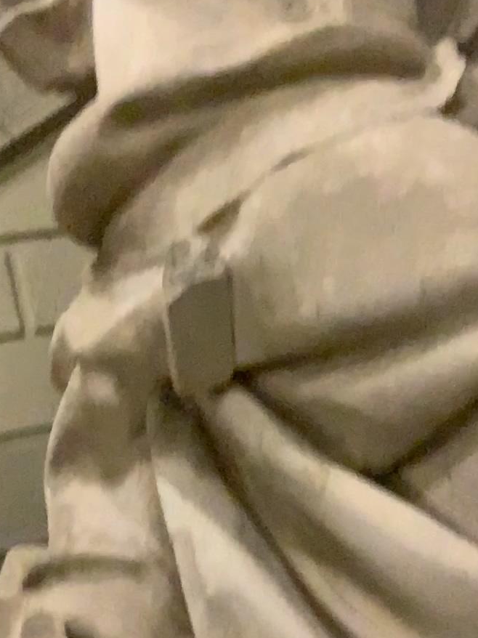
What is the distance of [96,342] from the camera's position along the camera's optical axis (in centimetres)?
187

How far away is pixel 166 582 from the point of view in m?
2.00

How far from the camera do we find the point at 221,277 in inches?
67.1

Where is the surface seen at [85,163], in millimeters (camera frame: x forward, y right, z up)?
(1943, -256, 260)

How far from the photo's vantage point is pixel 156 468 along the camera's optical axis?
82.8 inches

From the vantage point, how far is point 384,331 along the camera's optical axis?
1.68 meters

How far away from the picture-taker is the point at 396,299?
1.65 m

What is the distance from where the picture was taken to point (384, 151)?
1707 mm

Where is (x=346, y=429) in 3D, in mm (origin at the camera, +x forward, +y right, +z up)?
(1708, 159, -163)

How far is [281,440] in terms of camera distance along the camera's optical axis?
5.90 feet

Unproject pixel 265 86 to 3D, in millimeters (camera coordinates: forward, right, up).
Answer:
(1813, 40, 359)

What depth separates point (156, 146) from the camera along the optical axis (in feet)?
6.08
